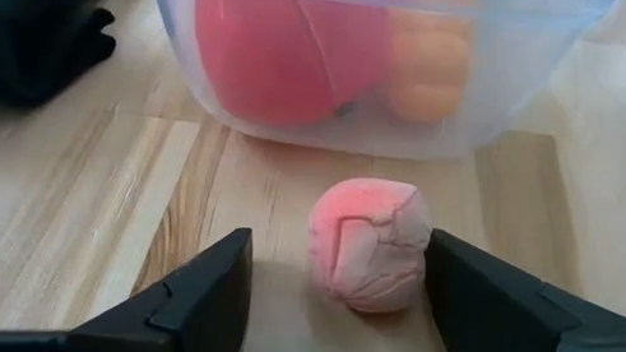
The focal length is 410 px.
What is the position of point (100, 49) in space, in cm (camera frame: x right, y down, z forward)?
(-8.3, -4.9, 15.9)

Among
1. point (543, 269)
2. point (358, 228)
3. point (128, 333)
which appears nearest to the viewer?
point (128, 333)

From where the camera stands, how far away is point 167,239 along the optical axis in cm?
11.3

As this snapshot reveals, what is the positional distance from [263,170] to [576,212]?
0.325 feet

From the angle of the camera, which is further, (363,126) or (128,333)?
(363,126)

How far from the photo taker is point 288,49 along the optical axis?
0.343ft

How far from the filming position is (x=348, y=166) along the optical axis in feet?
0.438

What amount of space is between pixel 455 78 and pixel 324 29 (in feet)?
0.160

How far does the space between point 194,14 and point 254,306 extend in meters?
0.073

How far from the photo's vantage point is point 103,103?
145mm

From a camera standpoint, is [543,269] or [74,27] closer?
[543,269]

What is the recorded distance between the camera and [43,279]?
101mm

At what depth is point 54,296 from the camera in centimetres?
9.9

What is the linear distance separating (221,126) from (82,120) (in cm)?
4.7

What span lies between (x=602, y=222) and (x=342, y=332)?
0.296 ft

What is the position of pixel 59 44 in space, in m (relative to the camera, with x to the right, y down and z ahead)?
(-0.090, -0.047, 0.145)

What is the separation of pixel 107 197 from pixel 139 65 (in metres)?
0.065

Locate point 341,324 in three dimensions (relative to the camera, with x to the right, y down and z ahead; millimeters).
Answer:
(7, 36, 100)

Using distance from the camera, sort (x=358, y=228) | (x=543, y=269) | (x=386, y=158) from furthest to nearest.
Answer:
1. (x=386, y=158)
2. (x=543, y=269)
3. (x=358, y=228)

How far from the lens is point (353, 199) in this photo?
92 mm

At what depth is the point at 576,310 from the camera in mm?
65

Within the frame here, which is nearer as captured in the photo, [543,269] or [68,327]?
[68,327]

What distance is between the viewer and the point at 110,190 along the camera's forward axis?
0.121 metres
